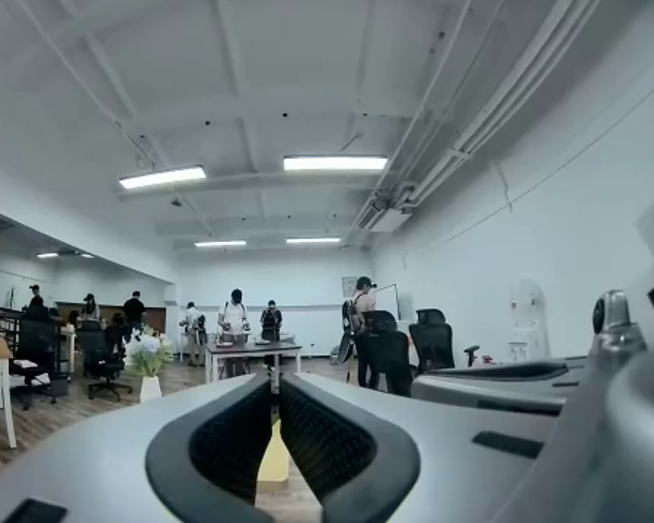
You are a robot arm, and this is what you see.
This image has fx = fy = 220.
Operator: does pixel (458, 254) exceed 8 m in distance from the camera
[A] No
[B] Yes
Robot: A
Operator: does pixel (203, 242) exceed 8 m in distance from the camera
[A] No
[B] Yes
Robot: A
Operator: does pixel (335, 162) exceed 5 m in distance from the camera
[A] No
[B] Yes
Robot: A
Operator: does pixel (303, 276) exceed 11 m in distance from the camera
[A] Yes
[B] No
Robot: B
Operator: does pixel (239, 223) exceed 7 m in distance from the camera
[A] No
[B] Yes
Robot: A
